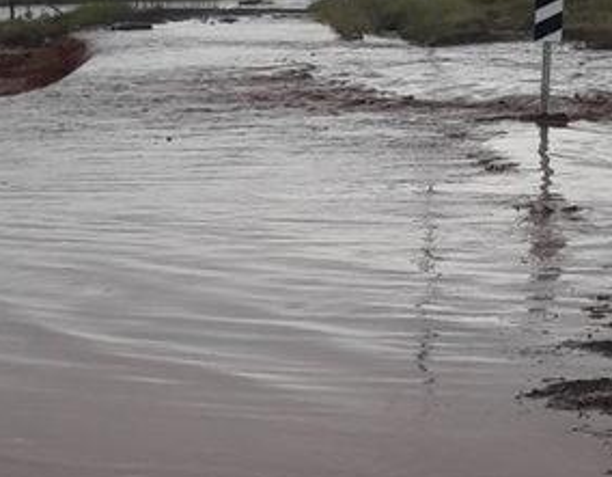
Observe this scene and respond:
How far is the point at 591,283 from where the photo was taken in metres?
7.52

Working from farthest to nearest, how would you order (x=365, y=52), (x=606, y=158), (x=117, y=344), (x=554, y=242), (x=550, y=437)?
(x=365, y=52)
(x=606, y=158)
(x=554, y=242)
(x=117, y=344)
(x=550, y=437)

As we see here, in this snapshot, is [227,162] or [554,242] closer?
[554,242]

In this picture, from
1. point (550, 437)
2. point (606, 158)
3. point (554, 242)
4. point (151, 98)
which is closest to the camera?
point (550, 437)

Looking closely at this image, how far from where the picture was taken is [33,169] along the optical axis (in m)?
12.8

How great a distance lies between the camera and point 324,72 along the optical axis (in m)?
24.2

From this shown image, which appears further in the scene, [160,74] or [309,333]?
[160,74]

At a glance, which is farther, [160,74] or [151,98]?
[160,74]

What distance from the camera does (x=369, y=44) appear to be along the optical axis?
108ft

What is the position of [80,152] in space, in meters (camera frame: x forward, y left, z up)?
(13.99, 2.15, 0.82)

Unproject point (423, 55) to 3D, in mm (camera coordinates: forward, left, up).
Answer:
(28058, -2242, 3496)

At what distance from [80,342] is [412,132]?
8645mm

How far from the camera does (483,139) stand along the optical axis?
14.1m

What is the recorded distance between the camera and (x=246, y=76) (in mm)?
23571

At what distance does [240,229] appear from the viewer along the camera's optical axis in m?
9.42

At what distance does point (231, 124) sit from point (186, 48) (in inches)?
659

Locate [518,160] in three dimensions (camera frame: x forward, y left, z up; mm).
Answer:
(12336, -1770, 649)

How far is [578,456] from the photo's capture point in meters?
4.92

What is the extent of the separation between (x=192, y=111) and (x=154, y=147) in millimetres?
3781

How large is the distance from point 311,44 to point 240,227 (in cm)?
2441

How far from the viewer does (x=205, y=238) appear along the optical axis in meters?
9.16

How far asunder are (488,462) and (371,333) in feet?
5.86

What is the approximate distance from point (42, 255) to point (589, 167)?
4956 mm
